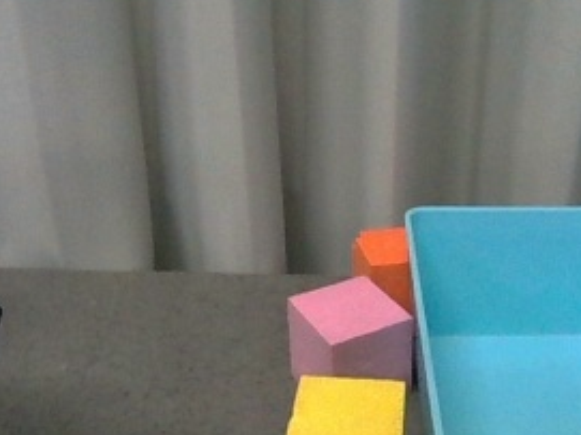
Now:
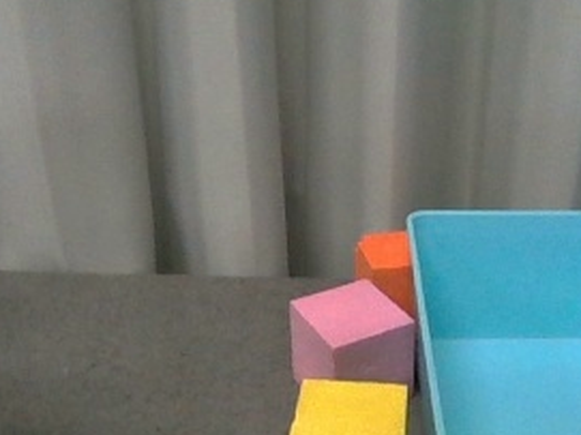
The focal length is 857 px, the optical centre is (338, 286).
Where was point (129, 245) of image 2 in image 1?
[127, 242]
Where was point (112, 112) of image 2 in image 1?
[109, 109]
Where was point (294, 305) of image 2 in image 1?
[292, 302]
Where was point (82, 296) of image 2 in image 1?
[80, 294]
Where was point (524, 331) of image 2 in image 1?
[522, 327]
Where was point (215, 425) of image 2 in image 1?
[213, 422]
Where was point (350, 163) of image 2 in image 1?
[348, 160]
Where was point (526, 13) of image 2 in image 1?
[524, 9]
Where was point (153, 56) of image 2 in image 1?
[150, 53]
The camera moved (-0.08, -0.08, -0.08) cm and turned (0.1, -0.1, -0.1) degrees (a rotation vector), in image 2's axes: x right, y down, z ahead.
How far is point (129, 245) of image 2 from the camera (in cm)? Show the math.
In image 1: (127, 242)
Lens distortion: small
Corrected for the turn = (127, 242) rotated by (-0.1, 0.1, 0.1) degrees = (129, 243)
Shift in y = 243 − 245 = -2 px, too small to triangulate
Estimated depth ≈ 71.6 cm
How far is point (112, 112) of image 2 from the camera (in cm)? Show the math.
In image 1: (109, 109)
Lens distortion: small
Corrected for the turn = (109, 109) rotated by (-0.1, 0.1, 0.1) degrees = (111, 110)
Shift in y = 110 − 112 = -2 px, too small to triangulate
Estimated depth ≈ 65.4 cm
